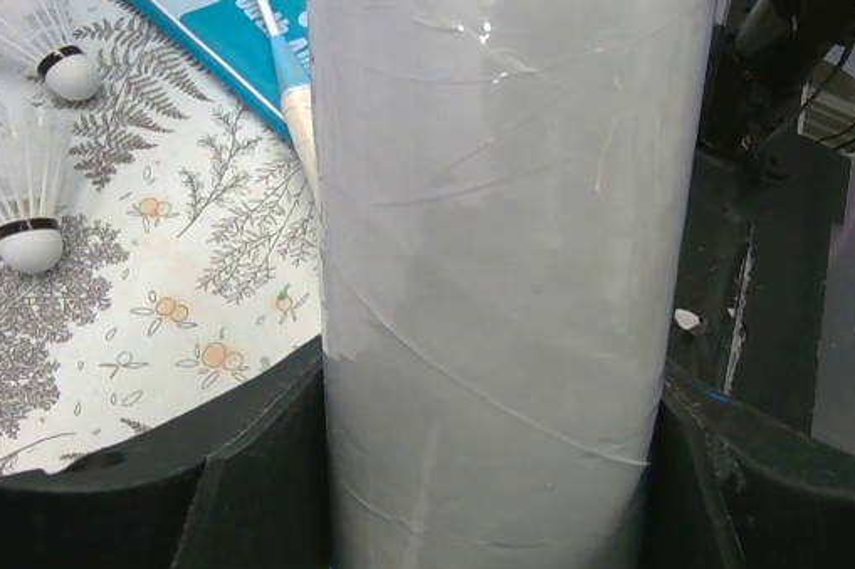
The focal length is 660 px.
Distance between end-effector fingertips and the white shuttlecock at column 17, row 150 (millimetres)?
335 millimeters.
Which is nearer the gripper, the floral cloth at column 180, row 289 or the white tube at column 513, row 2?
The white tube.
